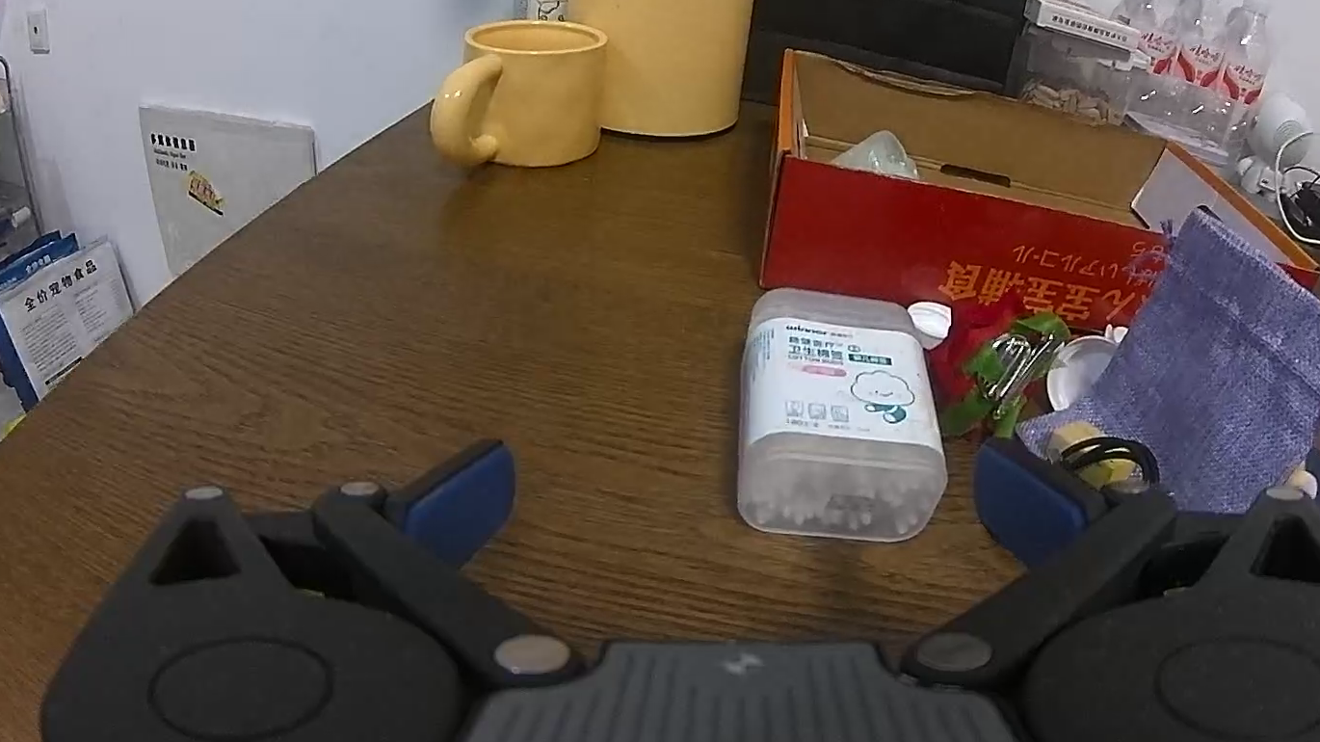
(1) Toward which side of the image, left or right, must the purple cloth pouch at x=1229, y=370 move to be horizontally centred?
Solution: left
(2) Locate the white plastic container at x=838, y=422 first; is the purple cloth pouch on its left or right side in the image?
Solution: right
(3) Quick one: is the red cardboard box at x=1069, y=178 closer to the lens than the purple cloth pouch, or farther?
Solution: farther
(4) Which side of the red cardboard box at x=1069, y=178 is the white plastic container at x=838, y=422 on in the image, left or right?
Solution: left
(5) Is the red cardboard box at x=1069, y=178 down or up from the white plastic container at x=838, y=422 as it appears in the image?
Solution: up
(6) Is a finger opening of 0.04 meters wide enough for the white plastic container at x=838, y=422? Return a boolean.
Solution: false
